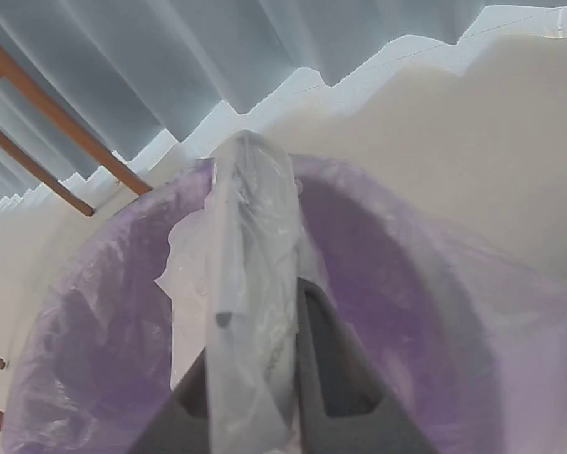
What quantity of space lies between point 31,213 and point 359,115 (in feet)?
3.735

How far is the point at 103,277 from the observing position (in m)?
0.168

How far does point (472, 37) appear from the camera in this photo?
16.46 inches

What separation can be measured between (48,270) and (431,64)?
0.933m

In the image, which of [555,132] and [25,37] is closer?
[555,132]

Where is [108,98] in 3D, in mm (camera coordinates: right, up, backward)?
(-413, 275, -653)

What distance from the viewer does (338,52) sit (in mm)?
473

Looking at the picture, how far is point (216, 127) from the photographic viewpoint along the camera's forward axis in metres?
0.665

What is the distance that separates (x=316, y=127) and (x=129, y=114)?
47.7cm

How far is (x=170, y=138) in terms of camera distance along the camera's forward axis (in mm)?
741

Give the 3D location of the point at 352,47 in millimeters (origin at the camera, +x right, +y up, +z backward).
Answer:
(118, 293, -478)

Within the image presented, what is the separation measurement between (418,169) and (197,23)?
41.2 centimetres

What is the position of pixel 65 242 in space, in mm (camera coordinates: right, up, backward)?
(-541, -69, -742)

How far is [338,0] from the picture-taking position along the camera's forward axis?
413mm

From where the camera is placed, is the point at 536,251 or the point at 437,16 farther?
the point at 437,16

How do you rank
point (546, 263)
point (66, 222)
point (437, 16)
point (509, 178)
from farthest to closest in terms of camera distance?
point (66, 222)
point (437, 16)
point (509, 178)
point (546, 263)

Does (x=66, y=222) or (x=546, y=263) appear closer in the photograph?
(x=546, y=263)

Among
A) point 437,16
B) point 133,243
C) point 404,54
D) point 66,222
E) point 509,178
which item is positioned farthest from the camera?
point 66,222

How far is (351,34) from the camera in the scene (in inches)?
18.14

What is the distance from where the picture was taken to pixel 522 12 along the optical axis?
37.9 centimetres

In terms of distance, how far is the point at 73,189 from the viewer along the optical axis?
893 millimetres

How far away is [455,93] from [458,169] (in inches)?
5.18

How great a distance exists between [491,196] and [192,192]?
30.6cm
